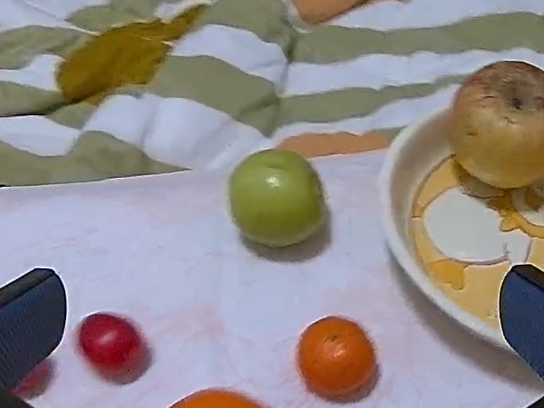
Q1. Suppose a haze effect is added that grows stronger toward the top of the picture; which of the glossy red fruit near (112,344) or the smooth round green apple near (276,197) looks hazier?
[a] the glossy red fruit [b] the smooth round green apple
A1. [b] the smooth round green apple

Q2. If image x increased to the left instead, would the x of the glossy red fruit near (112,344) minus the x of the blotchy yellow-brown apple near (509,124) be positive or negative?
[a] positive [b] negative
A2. [a] positive

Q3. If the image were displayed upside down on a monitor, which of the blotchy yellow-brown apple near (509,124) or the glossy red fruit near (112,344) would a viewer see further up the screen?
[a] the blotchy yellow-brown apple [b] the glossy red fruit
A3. [b] the glossy red fruit

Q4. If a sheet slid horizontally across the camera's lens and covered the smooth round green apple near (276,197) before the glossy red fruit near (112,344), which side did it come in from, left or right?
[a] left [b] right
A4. [b] right

